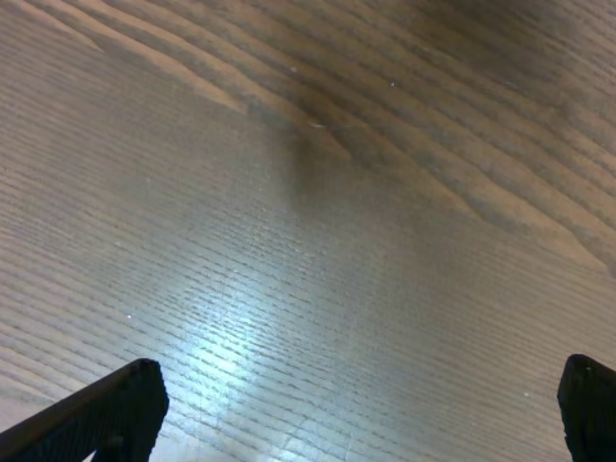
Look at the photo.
Q: camera to pixel 153,87 distance pls
Measure in m.
A: 0.219 m
Q: For this image, determine the depth of pixel 86,232. Measure in m.
A: 0.228 m
Q: distance from pixel 615,137 to pixel 95,290 (m)?
A: 0.294 m
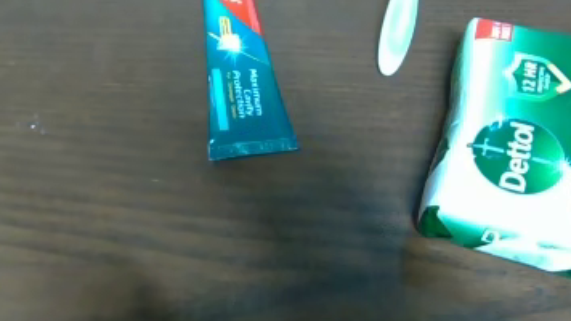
Q: camera to pixel 95,8 distance pls
Measure in m.
A: 0.242 m
Q: For this image, determine the depth of pixel 228,15. Measure in m.
A: 0.218 m
Q: distance from pixel 236,315 to pixel 315,42 (m)?
A: 0.123 m
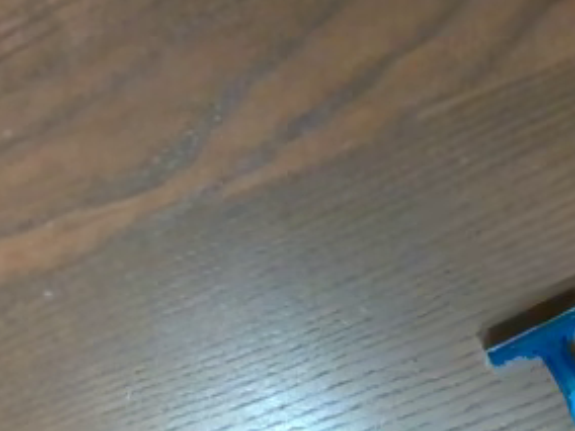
Q: camera to pixel 495,221 distance pls
Measure in m.
A: 0.228 m
Q: For this image, determine the depth of pixel 375,225. Measure in m.
A: 0.233 m
Q: distance from pixel 237,417 to pixel 448,223 (m)?
A: 0.109 m
